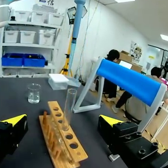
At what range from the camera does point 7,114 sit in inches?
12.13

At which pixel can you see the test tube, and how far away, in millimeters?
[70, 106], 220 millimeters

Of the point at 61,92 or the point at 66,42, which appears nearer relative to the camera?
the point at 61,92

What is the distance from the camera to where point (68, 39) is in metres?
2.319

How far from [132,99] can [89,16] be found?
2418 mm

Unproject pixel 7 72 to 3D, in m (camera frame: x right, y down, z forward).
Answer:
(-1.582, -0.248, 1.645)

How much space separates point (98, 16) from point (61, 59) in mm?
1780

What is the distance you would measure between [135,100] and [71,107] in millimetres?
1284

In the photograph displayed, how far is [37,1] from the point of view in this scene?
1.534 metres

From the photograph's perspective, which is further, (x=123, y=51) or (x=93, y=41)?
(x=123, y=51)

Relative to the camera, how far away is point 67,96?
0.207 metres

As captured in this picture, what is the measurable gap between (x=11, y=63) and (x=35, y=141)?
67.33 inches

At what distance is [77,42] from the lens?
2.528 meters

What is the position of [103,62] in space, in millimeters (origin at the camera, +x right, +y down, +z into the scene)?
(84, -88, 403)

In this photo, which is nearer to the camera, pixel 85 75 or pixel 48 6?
pixel 48 6

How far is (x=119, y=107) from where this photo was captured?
1.877m

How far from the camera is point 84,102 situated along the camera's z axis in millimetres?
573

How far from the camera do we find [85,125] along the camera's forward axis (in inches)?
15.90
